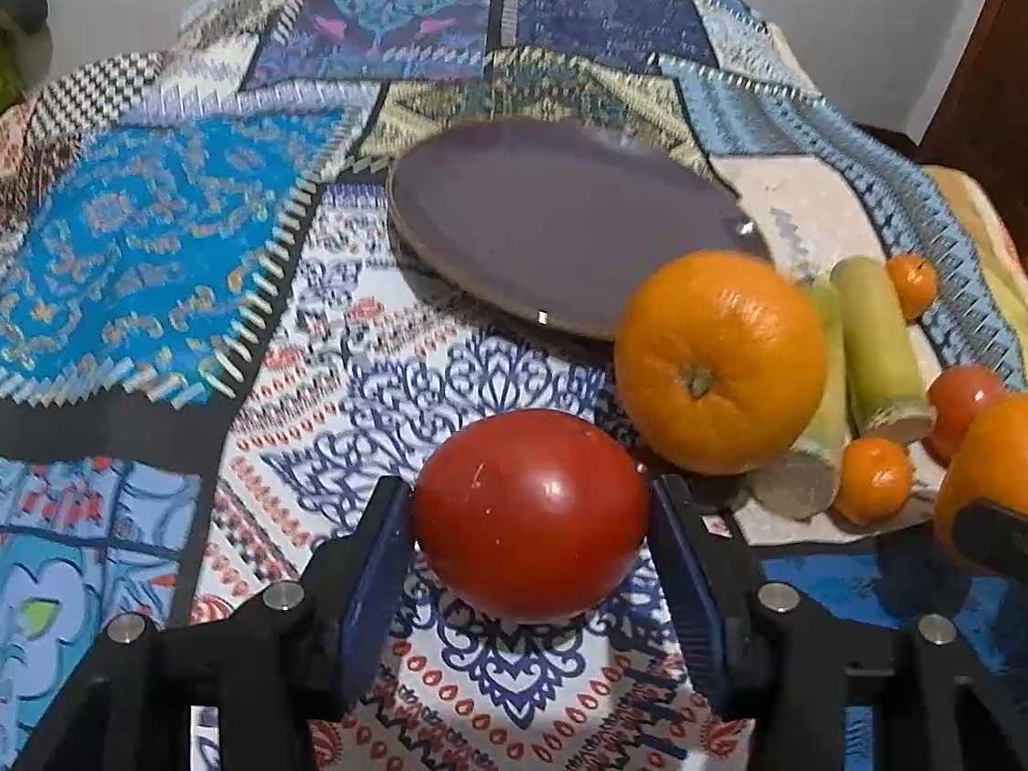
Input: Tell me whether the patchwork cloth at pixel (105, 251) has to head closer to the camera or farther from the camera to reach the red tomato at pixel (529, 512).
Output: Closer.
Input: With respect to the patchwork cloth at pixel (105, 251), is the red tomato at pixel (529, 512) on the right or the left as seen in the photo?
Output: Right.
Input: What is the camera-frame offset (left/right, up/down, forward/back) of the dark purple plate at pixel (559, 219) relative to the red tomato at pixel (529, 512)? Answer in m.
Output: Right 0.013m, up 0.094m, forward 0.181m.
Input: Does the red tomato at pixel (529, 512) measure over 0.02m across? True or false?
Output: True.
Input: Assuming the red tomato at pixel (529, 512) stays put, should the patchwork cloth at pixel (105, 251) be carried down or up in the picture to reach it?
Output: Down.
